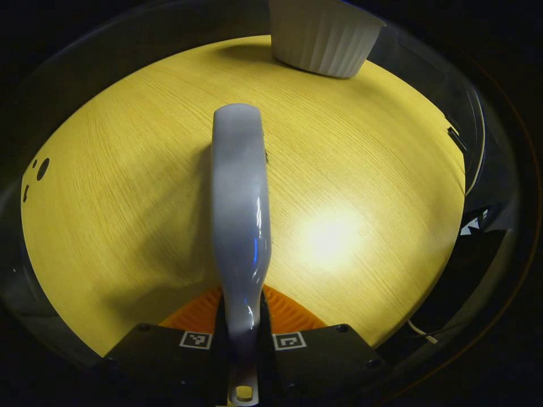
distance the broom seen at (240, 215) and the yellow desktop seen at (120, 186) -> Just about 16.3 cm.
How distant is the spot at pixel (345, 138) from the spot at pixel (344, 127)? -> Close to 2.3 cm.
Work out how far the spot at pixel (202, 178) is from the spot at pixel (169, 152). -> I'd say 5.5 cm.
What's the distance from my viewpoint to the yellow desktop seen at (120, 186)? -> It's 14.7 cm away.
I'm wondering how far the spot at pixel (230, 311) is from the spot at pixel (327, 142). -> Roughly 21.4 cm.
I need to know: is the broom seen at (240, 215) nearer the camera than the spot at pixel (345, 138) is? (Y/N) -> Y.
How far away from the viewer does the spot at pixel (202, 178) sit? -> 16.4 cm or so.
